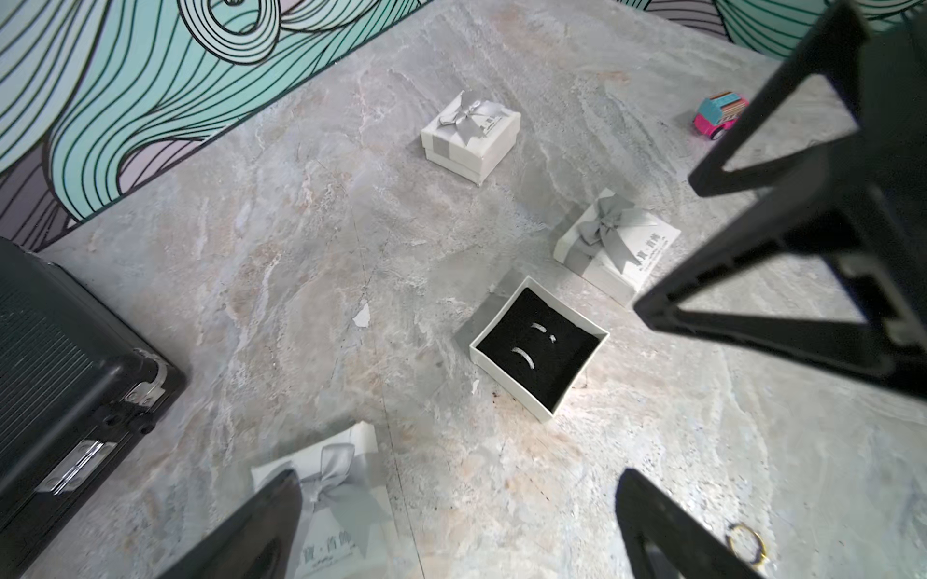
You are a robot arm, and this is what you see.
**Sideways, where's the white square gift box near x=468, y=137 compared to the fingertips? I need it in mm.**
Right: 11 millimeters.

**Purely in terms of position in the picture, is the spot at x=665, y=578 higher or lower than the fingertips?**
Lower.

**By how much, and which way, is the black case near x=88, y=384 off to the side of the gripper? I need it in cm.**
Left: 23.7 centimeters.

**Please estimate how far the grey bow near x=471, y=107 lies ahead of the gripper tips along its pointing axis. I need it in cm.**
32.1 centimeters.

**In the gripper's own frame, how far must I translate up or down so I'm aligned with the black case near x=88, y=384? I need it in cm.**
Down: 5.4 centimeters.

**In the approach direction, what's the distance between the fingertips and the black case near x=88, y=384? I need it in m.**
0.099 meters.

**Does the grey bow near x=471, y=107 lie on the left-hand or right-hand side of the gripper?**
Right.

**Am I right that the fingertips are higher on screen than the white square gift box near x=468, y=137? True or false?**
False.

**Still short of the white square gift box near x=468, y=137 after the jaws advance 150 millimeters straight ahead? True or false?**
True.

